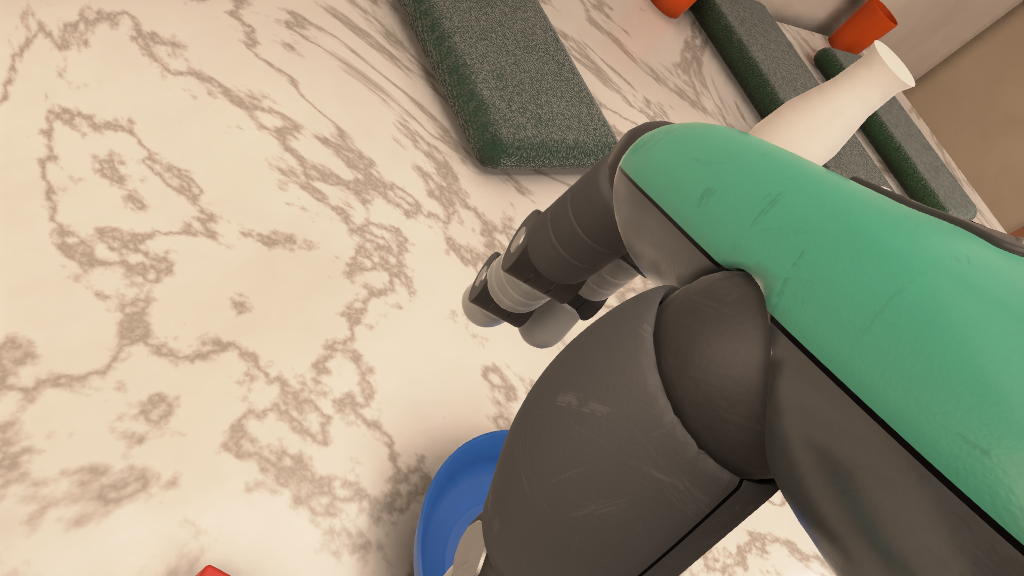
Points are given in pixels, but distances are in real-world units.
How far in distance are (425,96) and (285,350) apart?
35.3 centimetres

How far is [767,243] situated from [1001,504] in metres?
0.044

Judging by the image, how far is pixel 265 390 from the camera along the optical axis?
48.0 centimetres

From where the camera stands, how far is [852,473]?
7.5 centimetres

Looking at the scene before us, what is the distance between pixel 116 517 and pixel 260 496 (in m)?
0.081

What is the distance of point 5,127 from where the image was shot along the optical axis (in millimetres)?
472

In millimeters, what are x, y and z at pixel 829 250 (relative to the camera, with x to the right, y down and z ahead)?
(40, -5, 89)

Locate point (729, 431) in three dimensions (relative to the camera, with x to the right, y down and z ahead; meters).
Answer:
(0.029, 0.019, 0.092)

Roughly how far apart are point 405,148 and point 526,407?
1.970 ft

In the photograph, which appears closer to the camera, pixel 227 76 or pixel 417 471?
pixel 417 471

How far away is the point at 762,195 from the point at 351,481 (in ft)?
1.413

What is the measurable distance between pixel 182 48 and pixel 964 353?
2.131 feet

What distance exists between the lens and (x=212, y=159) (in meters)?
0.552

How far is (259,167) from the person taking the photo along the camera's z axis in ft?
1.881

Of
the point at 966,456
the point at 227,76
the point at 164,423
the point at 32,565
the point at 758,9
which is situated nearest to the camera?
the point at 966,456

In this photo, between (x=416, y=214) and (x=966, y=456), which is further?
(x=416, y=214)

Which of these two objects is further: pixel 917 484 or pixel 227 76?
pixel 227 76

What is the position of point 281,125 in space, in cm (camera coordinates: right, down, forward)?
(-20.2, -14.2, 60.9)

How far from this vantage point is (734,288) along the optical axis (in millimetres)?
98

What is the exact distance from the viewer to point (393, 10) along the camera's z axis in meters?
0.789

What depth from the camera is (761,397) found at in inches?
3.53

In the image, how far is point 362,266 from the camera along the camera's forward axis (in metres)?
0.581

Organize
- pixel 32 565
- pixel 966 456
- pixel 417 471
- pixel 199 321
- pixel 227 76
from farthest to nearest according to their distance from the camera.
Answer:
1. pixel 227 76
2. pixel 417 471
3. pixel 199 321
4. pixel 32 565
5. pixel 966 456
